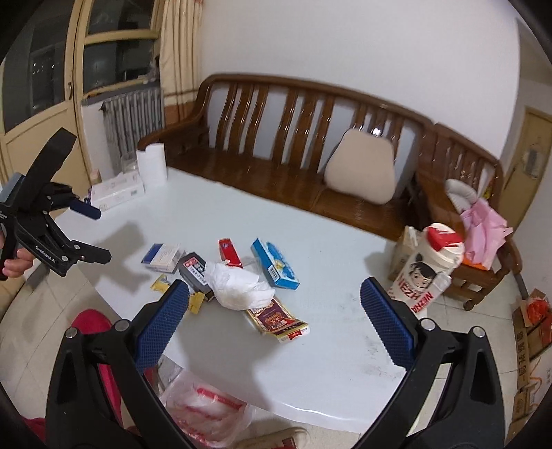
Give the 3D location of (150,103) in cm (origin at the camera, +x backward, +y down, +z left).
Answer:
(-106.5, -78.5, 83.1)

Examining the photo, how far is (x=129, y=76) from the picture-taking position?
1069mm

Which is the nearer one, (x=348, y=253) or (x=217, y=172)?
(x=348, y=253)

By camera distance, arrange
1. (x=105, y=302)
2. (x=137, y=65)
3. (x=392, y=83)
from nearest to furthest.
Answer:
(x=105, y=302) → (x=392, y=83) → (x=137, y=65)

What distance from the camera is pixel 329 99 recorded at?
1160 mm

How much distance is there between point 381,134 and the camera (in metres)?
1.14

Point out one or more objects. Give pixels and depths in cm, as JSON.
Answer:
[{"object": "blue-and-white box", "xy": [162, 257], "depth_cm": 37.1}, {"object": "white cartoon tub", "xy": [426, 273], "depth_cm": 27.2}, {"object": "crumpled white tissue", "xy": [240, 285], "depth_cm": 33.6}, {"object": "blue box", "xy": [275, 264], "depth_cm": 38.0}, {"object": "wooden bench", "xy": [293, 145], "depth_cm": 131.0}, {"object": "red-gold packet", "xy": [278, 319], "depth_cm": 32.4}]

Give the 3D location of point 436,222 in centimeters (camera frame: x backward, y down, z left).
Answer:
(-67.8, 0.2, -64.4)

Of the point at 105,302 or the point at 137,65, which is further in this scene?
the point at 137,65

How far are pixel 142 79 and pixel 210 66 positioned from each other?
0.55 m

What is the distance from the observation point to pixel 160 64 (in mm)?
978

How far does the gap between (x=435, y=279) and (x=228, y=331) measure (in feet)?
1.16

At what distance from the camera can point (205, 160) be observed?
4.467ft

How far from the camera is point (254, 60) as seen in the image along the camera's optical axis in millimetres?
1180

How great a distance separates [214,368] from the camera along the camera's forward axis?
0.26m

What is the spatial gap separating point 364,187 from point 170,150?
1.29 m

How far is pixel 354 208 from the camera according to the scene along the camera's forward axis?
1.10m

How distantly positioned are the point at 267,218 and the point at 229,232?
0.368 feet
